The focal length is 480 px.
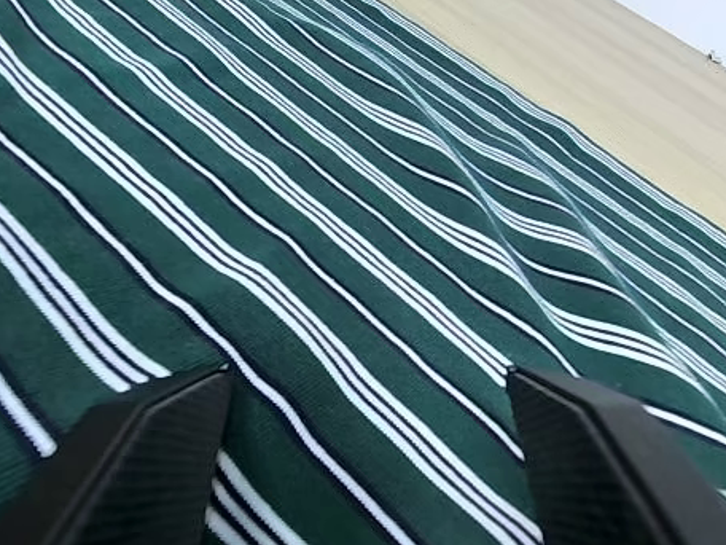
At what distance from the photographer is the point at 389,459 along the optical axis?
102 mm

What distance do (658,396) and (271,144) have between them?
152 mm

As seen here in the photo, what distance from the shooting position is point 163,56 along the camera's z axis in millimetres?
200

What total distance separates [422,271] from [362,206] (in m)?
0.034

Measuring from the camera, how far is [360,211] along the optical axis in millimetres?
165

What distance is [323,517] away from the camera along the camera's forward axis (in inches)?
3.65

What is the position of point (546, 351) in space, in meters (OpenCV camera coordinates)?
(0.054, 0.023, 0.139)

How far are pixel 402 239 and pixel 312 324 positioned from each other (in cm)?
4.8

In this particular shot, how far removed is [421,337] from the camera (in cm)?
12.9

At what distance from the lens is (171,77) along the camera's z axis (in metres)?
0.192

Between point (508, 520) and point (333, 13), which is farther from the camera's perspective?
point (333, 13)

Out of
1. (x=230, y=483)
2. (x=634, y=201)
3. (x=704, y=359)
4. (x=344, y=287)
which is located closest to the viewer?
(x=230, y=483)

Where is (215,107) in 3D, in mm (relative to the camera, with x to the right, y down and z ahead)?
(-54, -60, 187)

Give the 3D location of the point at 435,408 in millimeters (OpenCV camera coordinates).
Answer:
(18, 33, 114)

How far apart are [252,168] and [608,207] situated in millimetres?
173

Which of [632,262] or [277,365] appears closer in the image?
[277,365]

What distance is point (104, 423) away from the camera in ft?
0.229

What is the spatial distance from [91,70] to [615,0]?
1.853 ft

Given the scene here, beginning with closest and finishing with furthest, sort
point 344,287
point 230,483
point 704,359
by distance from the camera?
point 230,483 < point 344,287 < point 704,359

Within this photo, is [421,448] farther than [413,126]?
No

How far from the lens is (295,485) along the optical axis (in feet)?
0.313

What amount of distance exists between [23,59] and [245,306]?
122mm

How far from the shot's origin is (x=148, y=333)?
11.0 cm
